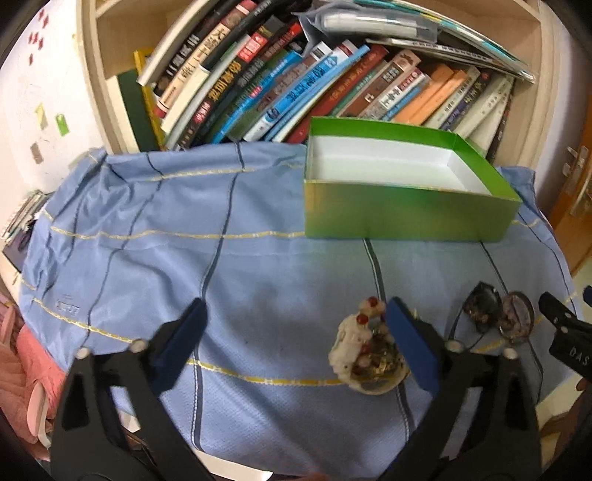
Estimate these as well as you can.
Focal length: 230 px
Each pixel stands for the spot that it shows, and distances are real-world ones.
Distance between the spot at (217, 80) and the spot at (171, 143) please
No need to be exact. 0.15 m
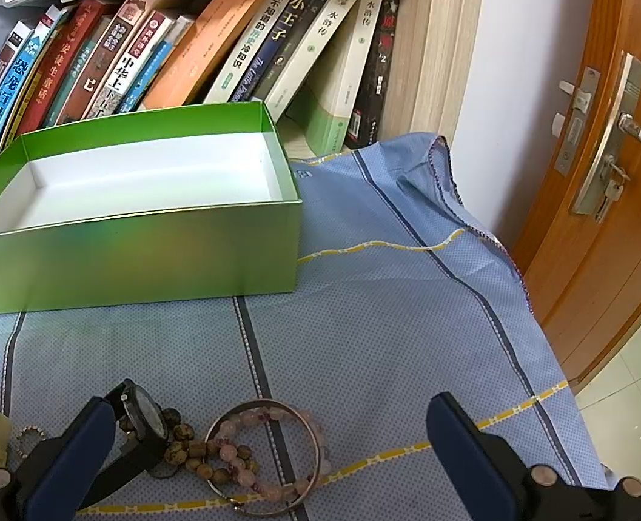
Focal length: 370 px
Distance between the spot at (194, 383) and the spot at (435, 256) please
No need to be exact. 0.22 m
